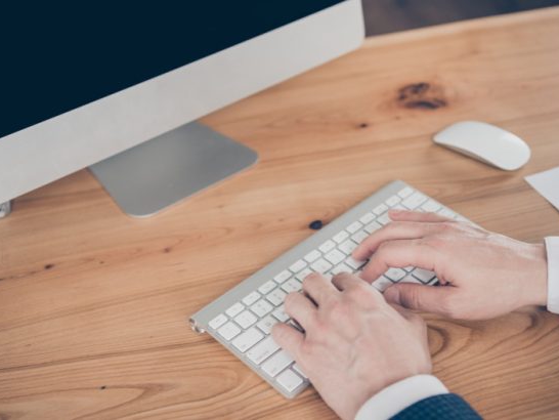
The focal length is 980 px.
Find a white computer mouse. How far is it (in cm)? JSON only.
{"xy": [485, 143], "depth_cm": 110.1}
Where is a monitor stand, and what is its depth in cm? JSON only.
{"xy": [170, 169], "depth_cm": 111.3}
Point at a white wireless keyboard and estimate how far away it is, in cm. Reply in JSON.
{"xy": [287, 276], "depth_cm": 96.2}
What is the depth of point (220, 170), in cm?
111.4
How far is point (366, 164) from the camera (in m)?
1.12
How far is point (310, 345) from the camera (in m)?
0.88
